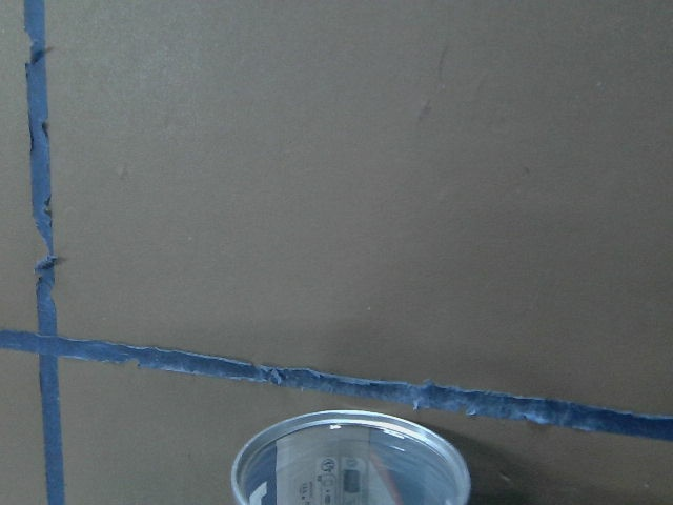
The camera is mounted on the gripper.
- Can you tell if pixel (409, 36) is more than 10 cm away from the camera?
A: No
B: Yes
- B
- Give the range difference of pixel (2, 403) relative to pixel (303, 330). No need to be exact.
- 4 cm.
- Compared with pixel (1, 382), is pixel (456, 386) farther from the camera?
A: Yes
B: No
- B
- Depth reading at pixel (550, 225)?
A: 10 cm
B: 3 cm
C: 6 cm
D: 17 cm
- D
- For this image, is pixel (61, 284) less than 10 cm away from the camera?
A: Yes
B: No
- B
